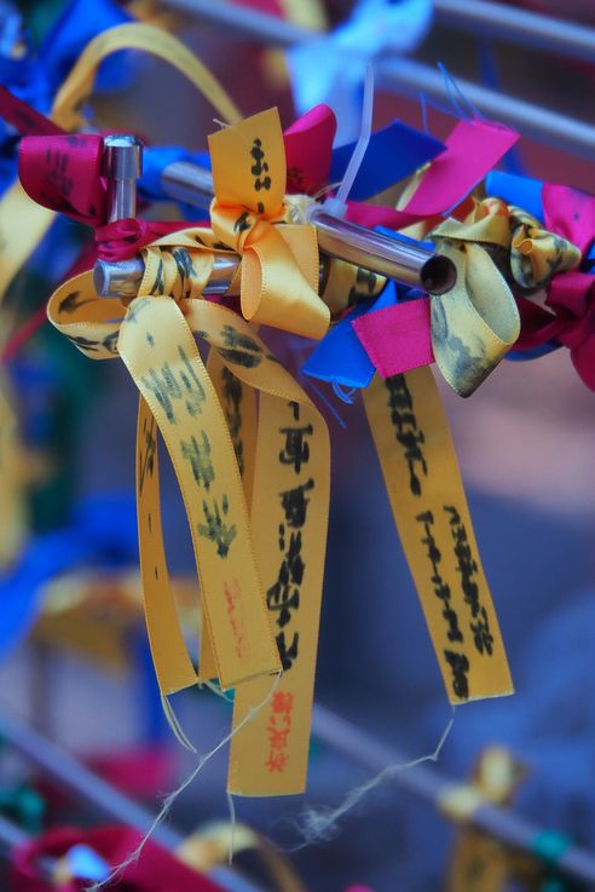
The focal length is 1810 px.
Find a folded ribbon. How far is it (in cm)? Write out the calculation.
Pixel: (258, 232)
Edges: (236, 126), (296, 332)
Apparent size = sqrt((296 - 236)^2 + (332 - 126)^2) = 215 px
True size: about 7.0 cm
Depth = focal length * true size / apparent size = 1810 * 7.0 / 215 = 58.9 cm
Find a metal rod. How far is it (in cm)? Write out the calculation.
Pixel: (335, 237)
Edges: (163, 172), (454, 281)
Apparent size = sqrt((454 - 163)^2 + (281 - 172)^2) = 311 px
True size: about 10.4 cm
Depth = focal length * true size / apparent size = 1810 * 10.4 / 311 = 60.5 cm
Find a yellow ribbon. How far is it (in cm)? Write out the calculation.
Pixel: (437, 533)
Edges: (396, 375), (480, 697)
Apparent size = sqrt((480 - 396)^2 + (697 - 375)^2) = 333 px
True size: about 11.6 cm
Depth = focal length * true size / apparent size = 1810 * 11.6 / 333 = 63.1 cm
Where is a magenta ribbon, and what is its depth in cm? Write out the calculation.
Pixel: (431, 200)
Edges: (377, 369), (477, 120)
Apparent size = sqrt((477 - 377)^2 + (369 - 120)^2) = 268 px
True size: about 9.7 cm
Depth = focal length * true size / apparent size = 1810 * 9.7 / 268 = 65.5 cm
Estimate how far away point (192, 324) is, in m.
0.582
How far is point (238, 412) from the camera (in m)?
0.643
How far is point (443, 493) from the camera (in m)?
0.630
